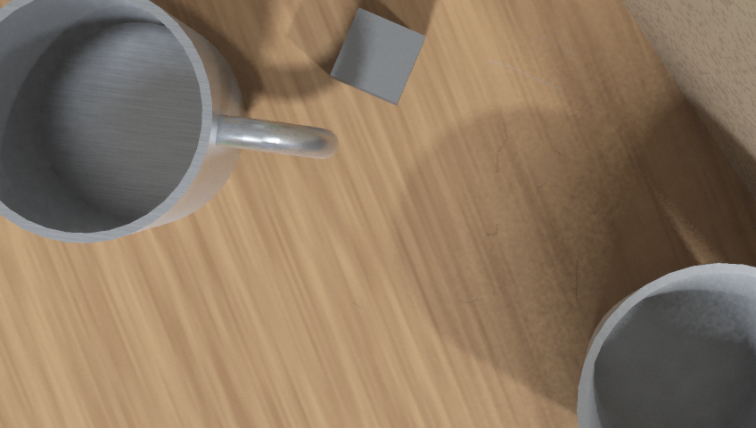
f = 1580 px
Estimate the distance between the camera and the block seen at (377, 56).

around 0.557 meters

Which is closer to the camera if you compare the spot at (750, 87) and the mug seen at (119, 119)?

the spot at (750, 87)

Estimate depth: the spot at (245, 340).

around 0.587 meters

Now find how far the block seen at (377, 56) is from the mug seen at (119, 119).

around 0.099 meters

